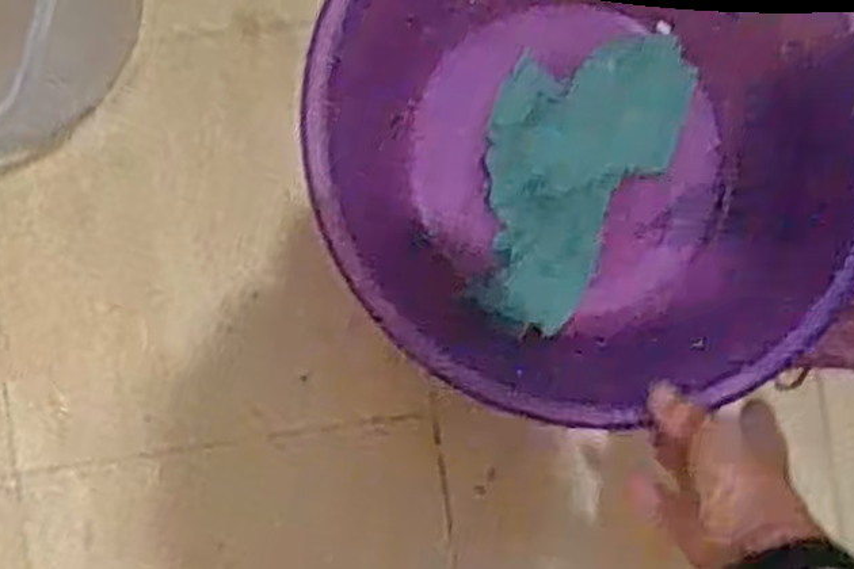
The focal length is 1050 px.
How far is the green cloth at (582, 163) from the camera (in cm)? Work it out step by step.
Endpoints: (620, 38), (521, 332)
Physical size ≈ 22.9 cm
Size in pixels = √((620 − 521)² + (332 − 38)²) = 310 px
Distance = focal length × physical size / size in pixels = 1050 × 22.9 / 310 = 77.6 cm
